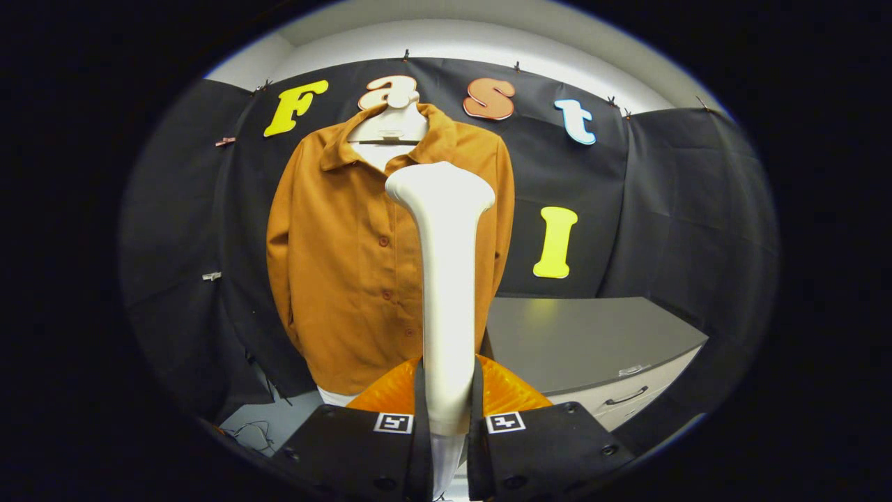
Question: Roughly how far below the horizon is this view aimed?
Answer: 12 degrees.

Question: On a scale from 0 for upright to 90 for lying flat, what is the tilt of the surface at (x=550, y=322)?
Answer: 90 degrees.

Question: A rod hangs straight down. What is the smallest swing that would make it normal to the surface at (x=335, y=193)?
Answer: 87 degrees.

